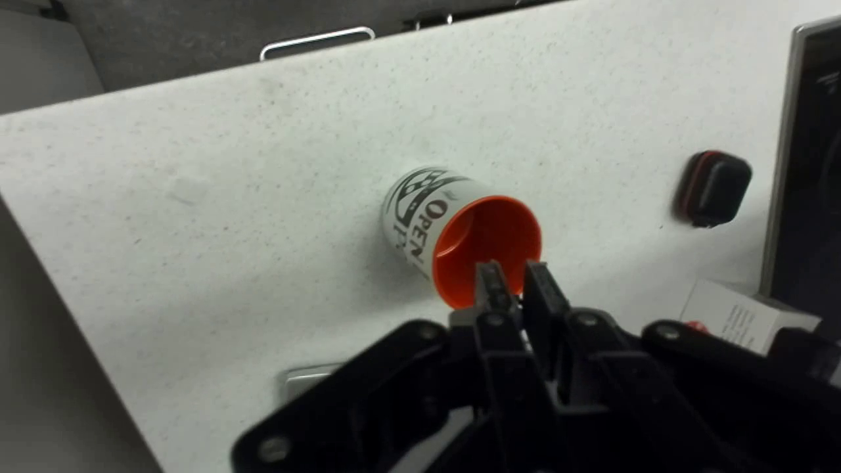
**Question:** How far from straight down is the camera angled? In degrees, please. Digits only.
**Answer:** 31

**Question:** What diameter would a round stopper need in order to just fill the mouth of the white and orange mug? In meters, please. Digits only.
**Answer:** 0.073

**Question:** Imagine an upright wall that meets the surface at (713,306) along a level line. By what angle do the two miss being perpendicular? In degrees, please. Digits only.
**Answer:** 82

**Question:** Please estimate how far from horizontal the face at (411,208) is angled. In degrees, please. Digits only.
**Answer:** 90

